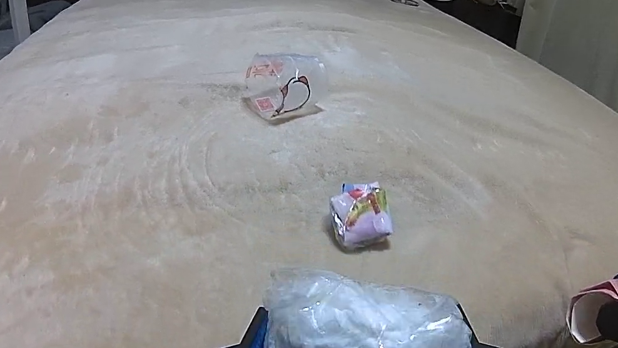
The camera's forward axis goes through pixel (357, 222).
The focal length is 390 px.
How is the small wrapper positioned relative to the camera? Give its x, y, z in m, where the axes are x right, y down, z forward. (0.000, 0.001, 0.298)
